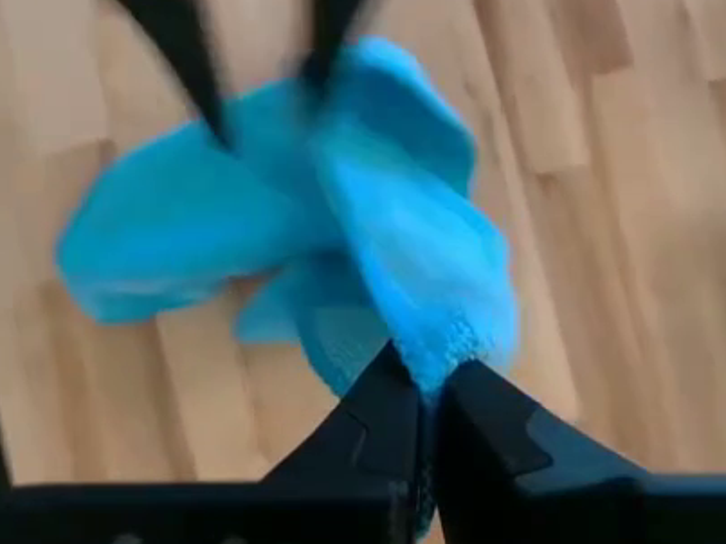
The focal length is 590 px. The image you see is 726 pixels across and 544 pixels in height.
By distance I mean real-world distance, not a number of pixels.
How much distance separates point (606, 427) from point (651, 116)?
19.0cm

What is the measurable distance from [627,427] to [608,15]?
9.82 inches

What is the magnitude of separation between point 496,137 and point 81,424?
0.929 feet

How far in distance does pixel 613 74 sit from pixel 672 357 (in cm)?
17.4

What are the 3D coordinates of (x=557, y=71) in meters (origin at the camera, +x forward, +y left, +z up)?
(0.348, -0.117, 0.121)

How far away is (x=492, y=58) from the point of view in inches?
13.57

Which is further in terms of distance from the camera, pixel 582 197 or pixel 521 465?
pixel 582 197

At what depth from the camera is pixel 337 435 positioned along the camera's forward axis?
6.7 centimetres

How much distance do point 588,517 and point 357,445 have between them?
0.091ft

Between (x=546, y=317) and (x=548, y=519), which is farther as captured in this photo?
(x=546, y=317)

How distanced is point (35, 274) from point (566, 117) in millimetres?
317

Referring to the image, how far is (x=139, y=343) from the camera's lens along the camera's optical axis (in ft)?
1.048

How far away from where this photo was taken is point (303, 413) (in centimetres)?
32.6

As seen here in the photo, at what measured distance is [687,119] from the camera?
1.162 feet

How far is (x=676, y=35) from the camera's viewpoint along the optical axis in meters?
0.356

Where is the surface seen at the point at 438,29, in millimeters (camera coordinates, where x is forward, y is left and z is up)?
(343, -45, 144)

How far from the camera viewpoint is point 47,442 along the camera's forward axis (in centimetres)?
31.4

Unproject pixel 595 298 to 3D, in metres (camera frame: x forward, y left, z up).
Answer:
(0.344, -0.137, -0.015)

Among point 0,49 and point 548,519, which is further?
point 0,49

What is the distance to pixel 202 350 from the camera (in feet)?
1.058

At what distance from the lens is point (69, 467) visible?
1.030ft
